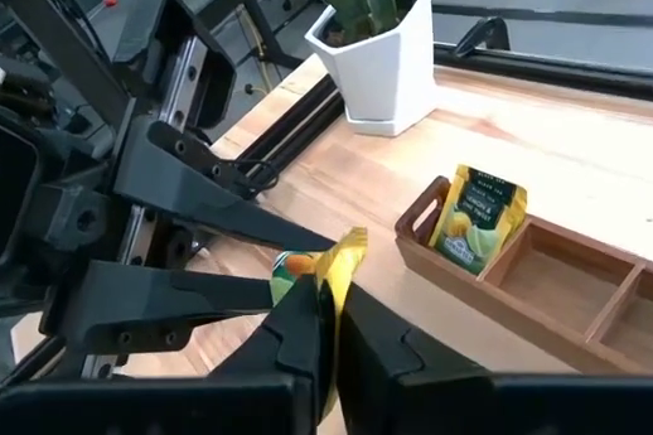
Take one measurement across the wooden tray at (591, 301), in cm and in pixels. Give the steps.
True span ≈ 9.0 cm
Edge pixels: (524, 338), (568, 229)
Span in pixels = √((568 − 524)² + (338 − 229)²) = 118 px
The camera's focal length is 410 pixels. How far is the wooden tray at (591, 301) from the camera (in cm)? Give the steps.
Depth = focal length × true span / span in pixels = 410 × 9.0 / 118 = 31.3 cm
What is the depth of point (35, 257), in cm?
14.1
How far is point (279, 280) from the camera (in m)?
0.130
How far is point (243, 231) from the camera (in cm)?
13.5
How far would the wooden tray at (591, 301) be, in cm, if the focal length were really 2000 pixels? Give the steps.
Depth = focal length × true span / span in pixels = 2000 × 9.0 / 118 = 152.5 cm
